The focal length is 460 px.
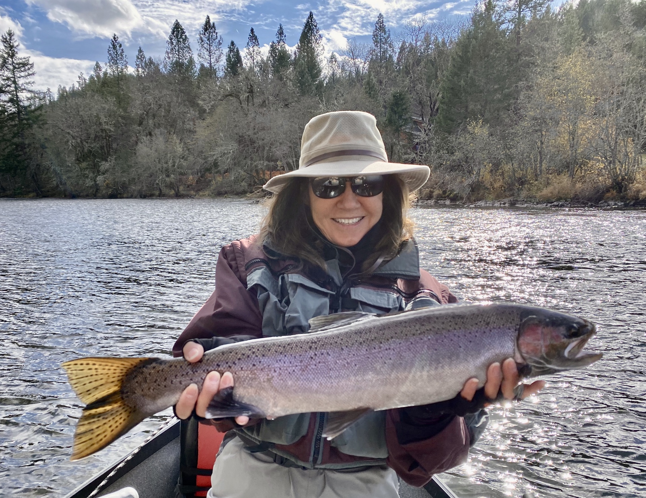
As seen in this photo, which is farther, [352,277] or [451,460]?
[352,277]

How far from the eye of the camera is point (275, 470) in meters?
2.14

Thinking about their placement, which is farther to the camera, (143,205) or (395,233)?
(143,205)

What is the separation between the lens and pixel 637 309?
7395 millimetres

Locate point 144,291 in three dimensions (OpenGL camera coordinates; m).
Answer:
(-3.68, -0.88, -9.59)

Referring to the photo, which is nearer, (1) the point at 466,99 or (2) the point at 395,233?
(2) the point at 395,233

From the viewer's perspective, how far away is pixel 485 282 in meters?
9.55

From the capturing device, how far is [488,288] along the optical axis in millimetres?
9148

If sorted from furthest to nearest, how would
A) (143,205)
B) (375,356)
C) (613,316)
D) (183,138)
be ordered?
(183,138) > (143,205) > (613,316) > (375,356)

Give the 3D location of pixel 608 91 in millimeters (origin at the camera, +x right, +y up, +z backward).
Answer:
(14771, 8174, -24078)

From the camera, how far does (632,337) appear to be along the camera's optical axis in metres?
6.36

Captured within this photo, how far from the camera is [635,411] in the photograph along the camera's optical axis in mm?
4699

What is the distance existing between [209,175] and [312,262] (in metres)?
46.4

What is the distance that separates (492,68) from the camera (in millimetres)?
40375

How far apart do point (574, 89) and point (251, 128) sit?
87.2 ft

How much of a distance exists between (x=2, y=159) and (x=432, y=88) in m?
43.9

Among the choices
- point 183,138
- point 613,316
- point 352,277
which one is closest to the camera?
point 352,277

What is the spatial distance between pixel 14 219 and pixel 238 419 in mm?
26502

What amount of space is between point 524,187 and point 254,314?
28.0 meters

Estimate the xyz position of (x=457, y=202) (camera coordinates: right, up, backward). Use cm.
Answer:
(831, 288, -2881)

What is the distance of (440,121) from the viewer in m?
39.6

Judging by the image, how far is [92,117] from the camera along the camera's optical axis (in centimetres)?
4606

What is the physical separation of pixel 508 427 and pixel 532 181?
84.1ft
